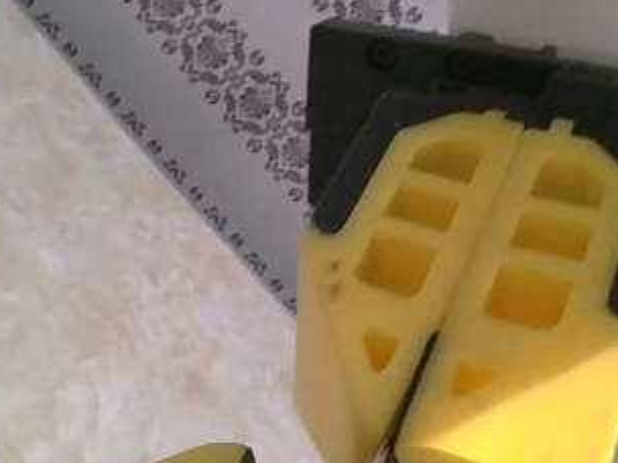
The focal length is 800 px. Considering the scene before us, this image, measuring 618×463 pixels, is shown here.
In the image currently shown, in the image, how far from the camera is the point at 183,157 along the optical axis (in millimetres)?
761

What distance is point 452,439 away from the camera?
3.92 inches

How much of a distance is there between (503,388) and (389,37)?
81 mm

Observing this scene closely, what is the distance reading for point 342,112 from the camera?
0.557 feet

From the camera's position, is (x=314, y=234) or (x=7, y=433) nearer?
(x=314, y=234)

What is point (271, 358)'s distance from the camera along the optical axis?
0.637 metres

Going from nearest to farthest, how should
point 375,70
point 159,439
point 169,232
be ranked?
point 375,70
point 159,439
point 169,232

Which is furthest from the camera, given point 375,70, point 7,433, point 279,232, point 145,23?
point 279,232

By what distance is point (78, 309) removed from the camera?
0.493 meters

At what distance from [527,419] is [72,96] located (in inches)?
22.94

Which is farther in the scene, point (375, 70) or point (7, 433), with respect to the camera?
point (7, 433)

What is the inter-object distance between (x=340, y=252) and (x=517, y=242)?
0.087 ft

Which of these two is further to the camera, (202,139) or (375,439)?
(202,139)

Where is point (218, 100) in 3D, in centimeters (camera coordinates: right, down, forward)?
(-8.3, -12.1, 73.4)

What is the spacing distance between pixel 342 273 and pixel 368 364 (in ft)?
0.051

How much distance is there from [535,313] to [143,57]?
2.191 feet

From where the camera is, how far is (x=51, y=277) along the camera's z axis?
1.611 ft

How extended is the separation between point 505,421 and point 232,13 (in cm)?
64.5

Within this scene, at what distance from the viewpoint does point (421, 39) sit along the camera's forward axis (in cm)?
15.8

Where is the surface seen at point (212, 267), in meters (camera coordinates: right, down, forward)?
(-0.078, 0.028, 0.648)

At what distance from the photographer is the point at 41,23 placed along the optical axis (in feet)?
2.423

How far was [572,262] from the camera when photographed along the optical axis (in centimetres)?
11.4

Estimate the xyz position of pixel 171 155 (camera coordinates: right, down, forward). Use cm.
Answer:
(-13.1, -7.3, 76.3)
